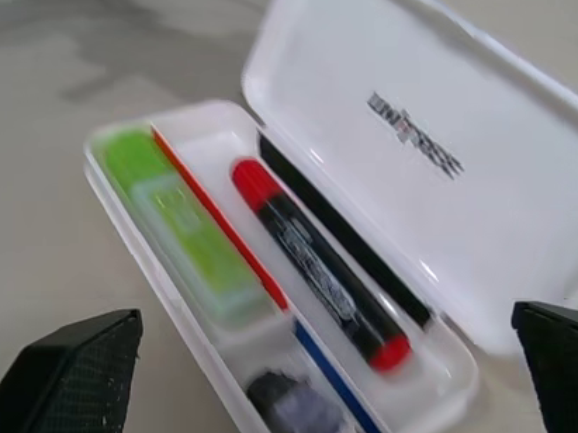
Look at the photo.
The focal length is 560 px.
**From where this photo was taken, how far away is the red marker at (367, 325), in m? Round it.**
I'd say 0.21 meters.

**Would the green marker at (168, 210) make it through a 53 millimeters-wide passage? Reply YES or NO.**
YES.

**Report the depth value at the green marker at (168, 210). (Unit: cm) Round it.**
The camera is 24 centimeters from the green marker at (168, 210).

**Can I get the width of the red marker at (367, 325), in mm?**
Around 16 millimeters across.

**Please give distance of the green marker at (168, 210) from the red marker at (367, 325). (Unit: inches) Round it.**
Estimated: 4 inches.

